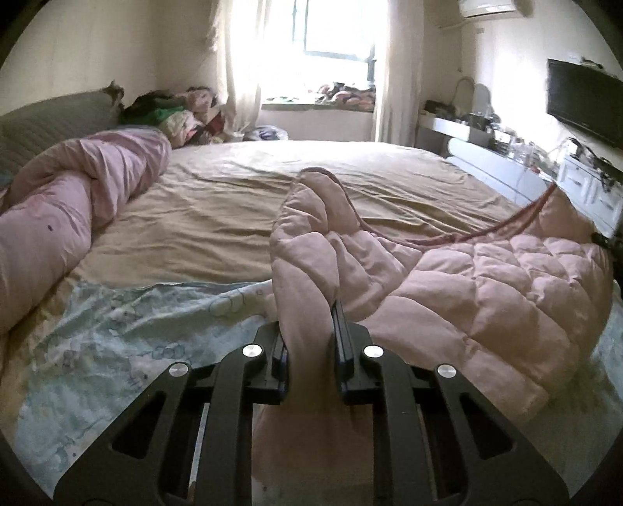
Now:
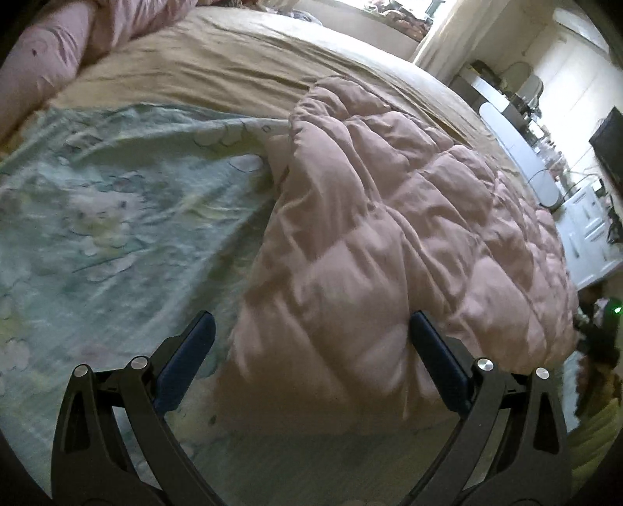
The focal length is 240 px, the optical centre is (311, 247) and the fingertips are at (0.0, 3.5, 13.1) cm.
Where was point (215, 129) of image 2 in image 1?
[223, 303]
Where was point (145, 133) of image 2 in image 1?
[173, 312]
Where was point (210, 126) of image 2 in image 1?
[219, 302]
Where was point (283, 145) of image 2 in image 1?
[273, 302]
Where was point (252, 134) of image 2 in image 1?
[251, 299]
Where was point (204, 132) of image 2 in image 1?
[216, 307]
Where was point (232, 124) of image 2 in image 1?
[234, 296]
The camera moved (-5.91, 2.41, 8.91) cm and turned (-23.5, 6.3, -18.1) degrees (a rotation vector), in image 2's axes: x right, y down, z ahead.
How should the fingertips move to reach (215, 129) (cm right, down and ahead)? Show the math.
Same point in image 1: (223, 303)
Lens distortion: too large to triangulate
Estimated depth: about 21.2 cm
Right of the camera: about -9.9 cm
Down from the camera: about -12.1 cm
From the fingertips = (right, down, depth) - fingertips = (-9.9, -12.1, 21.2) - (0.0, 3.5, 13.1) = (-9.9, -15.6, 8.1) cm
Between the fingers? no
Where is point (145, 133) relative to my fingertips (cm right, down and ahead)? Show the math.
Same point in image 1: (173, 312)
Lens distortion: too large to triangulate
Estimated depth: about 18.9 cm
Right of the camera: about -17.8 cm
Down from the camera: about -12.2 cm
From the fingertips = (right, down, depth) - fingertips = (-17.8, -12.2, 18.9) - (0.0, 3.5, 13.1) = (-17.8, -15.7, 5.8) cm
Between the fingers? no
